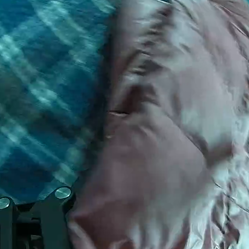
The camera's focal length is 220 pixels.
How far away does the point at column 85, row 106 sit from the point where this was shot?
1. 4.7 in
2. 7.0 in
1. 4.7 in
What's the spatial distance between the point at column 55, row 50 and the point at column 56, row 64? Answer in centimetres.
0.7 cm
